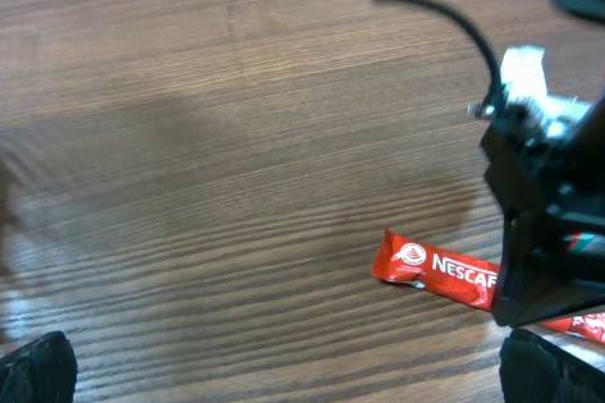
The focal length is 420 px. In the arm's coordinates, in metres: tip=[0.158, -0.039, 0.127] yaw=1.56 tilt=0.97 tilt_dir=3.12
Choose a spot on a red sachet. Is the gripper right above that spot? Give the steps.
Red sachet: pixel (438, 270)
Spot straight below the gripper: (282, 401)
Offset right in the picture: about 0.090 m
Offset up in the picture: about 0.070 m
Picture right, in the arm's axes = (cos(yaw), sin(yaw)) = (cos(1.56), sin(1.56)) = (0.011, 1.000)
Picture up, in the arm's axes = (-sin(yaw), cos(yaw)) = (-1.000, 0.011)
Move = offset right * picture right + offset up * picture up = 0.090 * (0.011, 1.000) + 0.070 * (-1.000, 0.011) = (-0.069, 0.091) m
Goal = tip + move = (0.158, -0.039) + (-0.069, 0.091) = (0.089, 0.052) m
Distance to move = sqrt((-0.069)^2 + 0.091^2) = 0.114 m
Lined up (within 0.02 m)? 0.114 >= 0.02, so no
